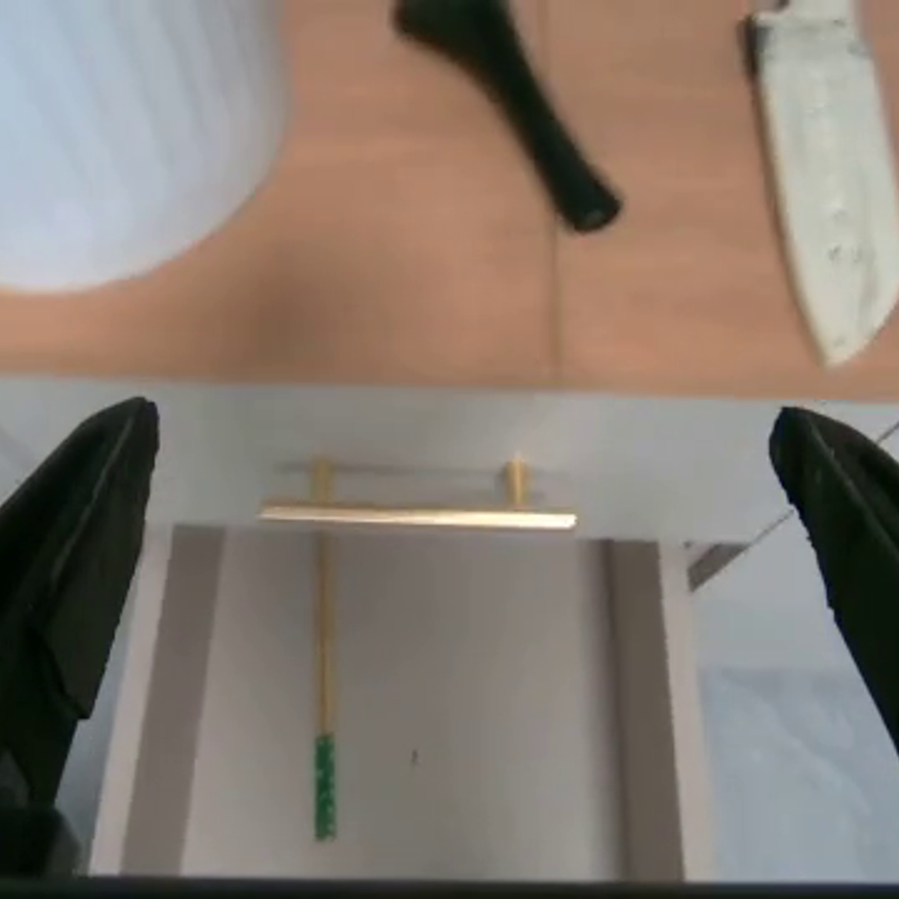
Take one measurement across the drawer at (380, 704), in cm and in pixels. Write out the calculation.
Real size: about 35.3 cm
Opposite edges: (121, 700), (698, 711)
Size in pixels = sqrt((698 - 121)^2 + (711 - 700)^2) = 577 px
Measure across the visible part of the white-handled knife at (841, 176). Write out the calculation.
Real size: about 4.9 cm
Opposite edges: (776, 188), (894, 167)
Size in pixels = sqrt((894 - 776)^2 + (188 - 167)^2) = 120 px
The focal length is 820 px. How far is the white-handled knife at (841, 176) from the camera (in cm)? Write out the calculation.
Distance = focal length * real size / size in pixels = 820 * 4.9 / 120 = 33.5 cm
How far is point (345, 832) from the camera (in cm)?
59.4
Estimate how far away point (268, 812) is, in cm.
59.9
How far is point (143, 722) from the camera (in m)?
0.495
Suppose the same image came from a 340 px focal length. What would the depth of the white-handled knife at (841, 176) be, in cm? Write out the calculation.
Distance = focal length * real size / size in pixels = 340 * 4.9 / 120 = 13.9 cm
